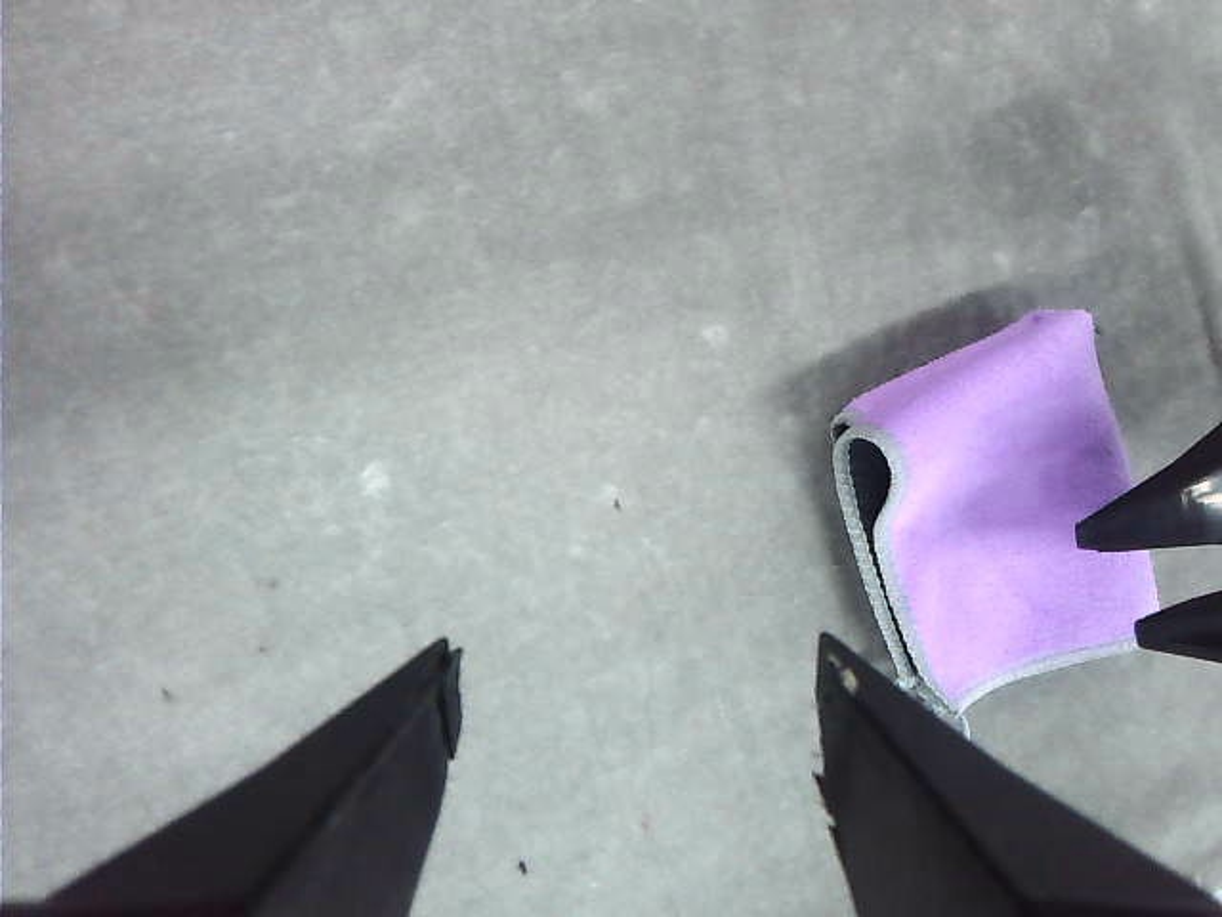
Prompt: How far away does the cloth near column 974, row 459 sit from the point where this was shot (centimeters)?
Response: 33 cm.

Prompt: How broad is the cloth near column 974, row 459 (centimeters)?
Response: 11 cm.

